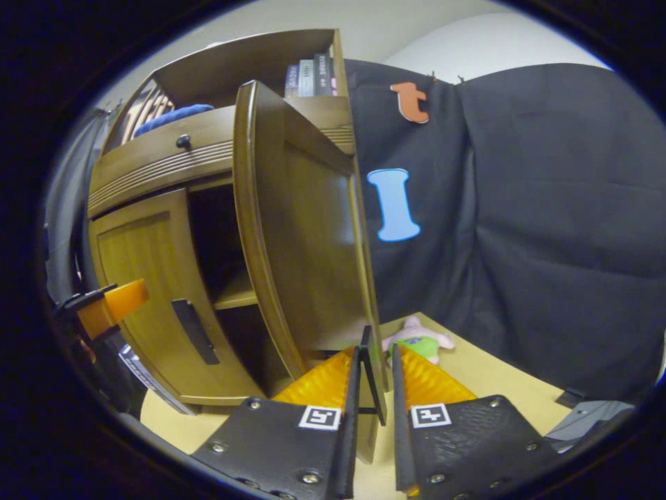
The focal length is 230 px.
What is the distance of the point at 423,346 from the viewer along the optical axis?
51.8cm

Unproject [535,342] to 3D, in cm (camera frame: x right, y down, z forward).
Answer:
(88.6, 47.9, 60.1)

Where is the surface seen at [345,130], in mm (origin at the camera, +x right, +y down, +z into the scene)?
(11, -227, 324)

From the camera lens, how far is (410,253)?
2.842 feet

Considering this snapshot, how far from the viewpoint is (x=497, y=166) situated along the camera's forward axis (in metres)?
0.683

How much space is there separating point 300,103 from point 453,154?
796mm

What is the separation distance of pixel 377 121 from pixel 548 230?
83.3 centimetres

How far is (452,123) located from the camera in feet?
2.575

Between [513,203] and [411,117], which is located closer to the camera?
[513,203]

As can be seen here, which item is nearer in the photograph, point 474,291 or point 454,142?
point 454,142

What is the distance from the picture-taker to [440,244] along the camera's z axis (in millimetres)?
872

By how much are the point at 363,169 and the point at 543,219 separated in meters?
0.731

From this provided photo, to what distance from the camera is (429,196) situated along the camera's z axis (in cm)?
83.6

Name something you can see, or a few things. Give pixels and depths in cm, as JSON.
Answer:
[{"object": "small plush toy", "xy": [419, 342], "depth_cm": 53.3}, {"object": "pale floor", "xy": [504, 374], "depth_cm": 36.0}]

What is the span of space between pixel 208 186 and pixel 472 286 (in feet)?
3.839

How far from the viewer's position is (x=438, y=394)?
7.1cm

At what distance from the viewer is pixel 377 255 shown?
2.762ft

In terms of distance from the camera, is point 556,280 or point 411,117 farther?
point 411,117
